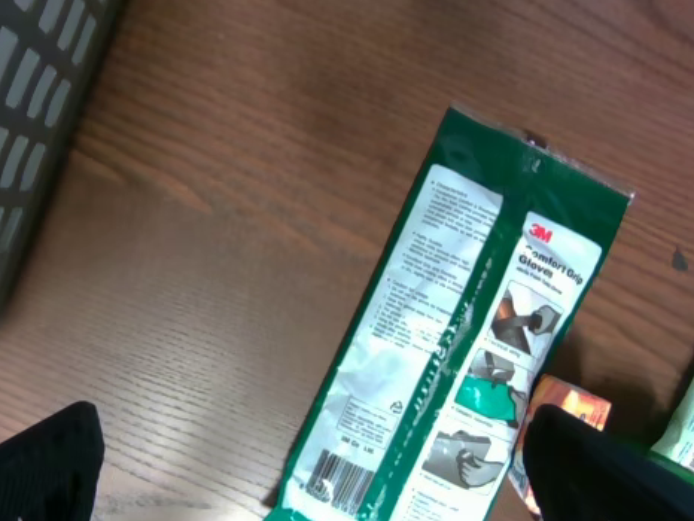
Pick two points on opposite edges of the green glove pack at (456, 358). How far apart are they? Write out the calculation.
Real span ≈ 12.2 cm
Edge pixels: (356, 313), (530, 391)
Span in the image = √((530 - 356)² + (391 - 313)²) = 191 px
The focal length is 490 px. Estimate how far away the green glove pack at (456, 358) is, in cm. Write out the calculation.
Distance = focal length × real span / span in the image = 490 × 12.2 / 191 = 31.3 cm
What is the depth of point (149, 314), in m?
0.310
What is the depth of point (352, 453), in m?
0.307
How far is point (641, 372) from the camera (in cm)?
33.0
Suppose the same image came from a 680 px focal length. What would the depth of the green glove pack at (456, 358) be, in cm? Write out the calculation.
Distance = focal length × real span / span in the image = 680 × 12.2 / 191 = 43.4 cm
